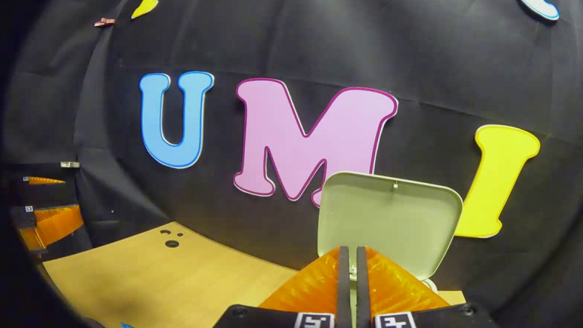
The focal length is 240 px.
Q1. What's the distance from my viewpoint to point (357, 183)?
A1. around 28.7 cm

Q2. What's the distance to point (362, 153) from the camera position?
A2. around 43.8 cm

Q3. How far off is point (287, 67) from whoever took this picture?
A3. around 45.3 cm

